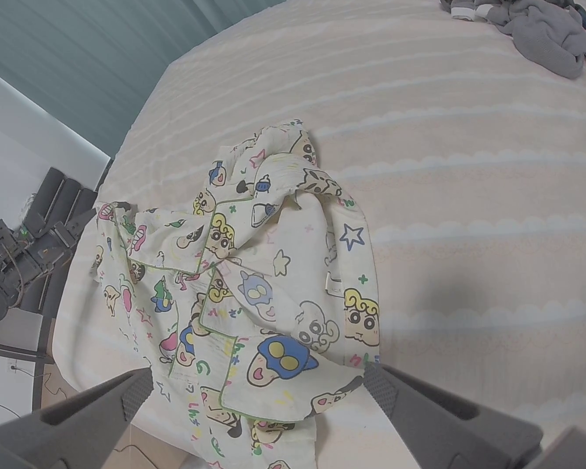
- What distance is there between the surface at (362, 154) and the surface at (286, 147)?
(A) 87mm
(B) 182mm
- (A) 87mm
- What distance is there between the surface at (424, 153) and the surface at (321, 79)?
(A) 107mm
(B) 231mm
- (B) 231mm
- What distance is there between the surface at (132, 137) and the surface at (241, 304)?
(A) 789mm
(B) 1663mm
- (A) 789mm
